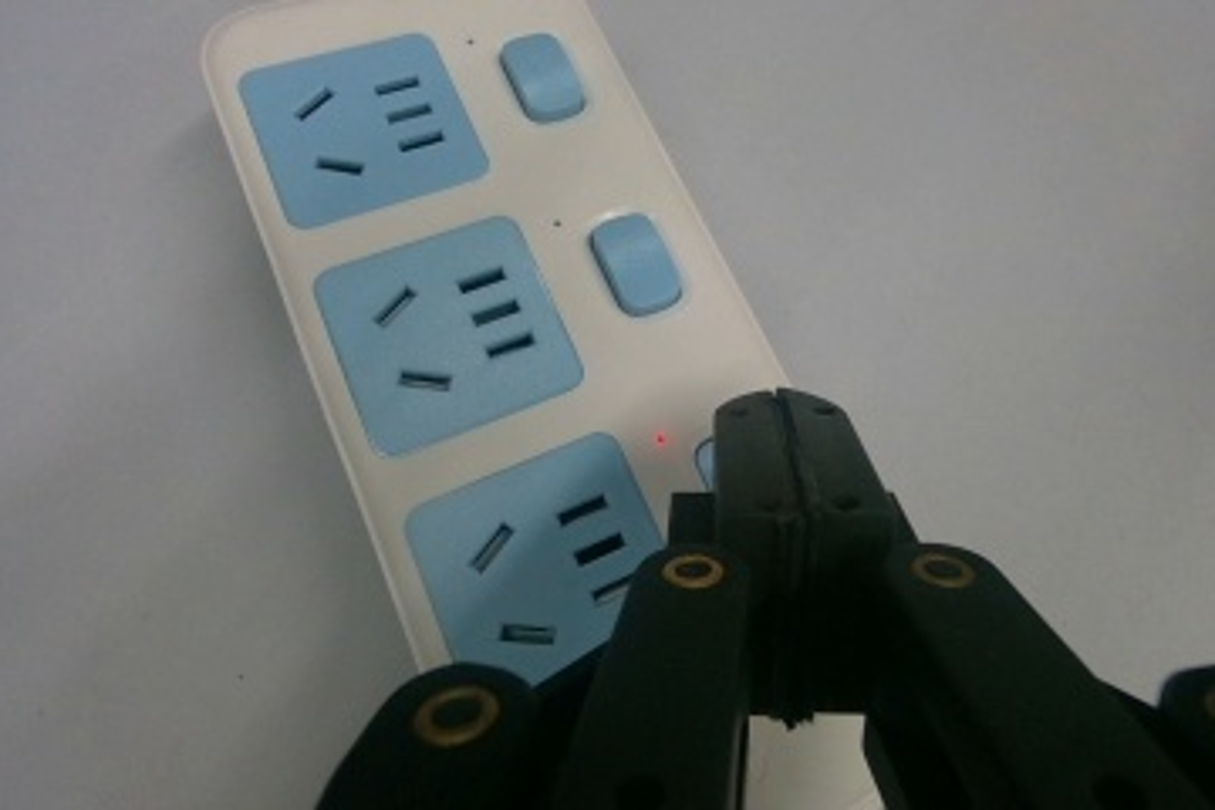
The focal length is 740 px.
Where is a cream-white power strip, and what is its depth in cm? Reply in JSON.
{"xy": [352, 362], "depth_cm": 11.5}
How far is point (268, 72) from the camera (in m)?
0.128
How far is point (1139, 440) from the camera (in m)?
0.168
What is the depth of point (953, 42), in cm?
19.7
